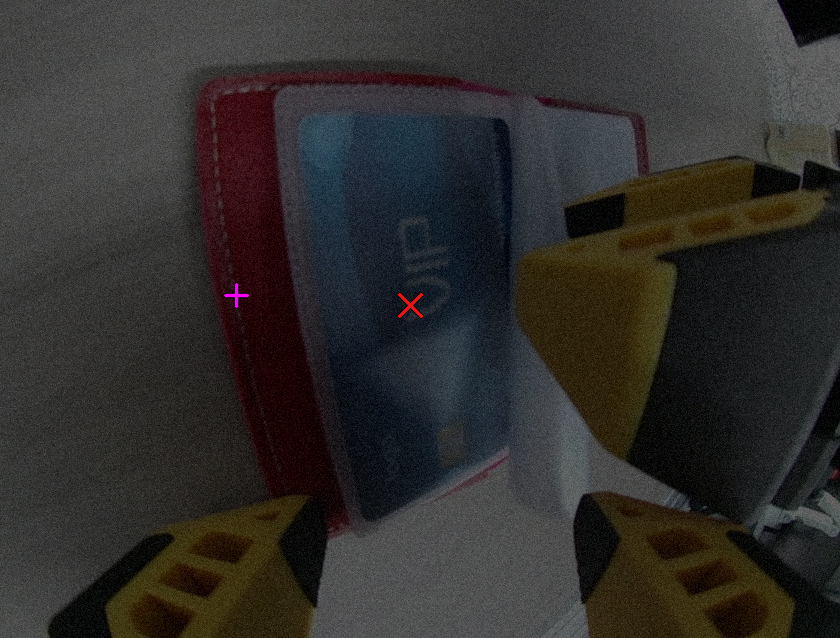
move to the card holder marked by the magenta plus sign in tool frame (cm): left by 4, up by 5, forward by 1
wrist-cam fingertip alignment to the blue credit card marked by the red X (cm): left by 1, up by 4
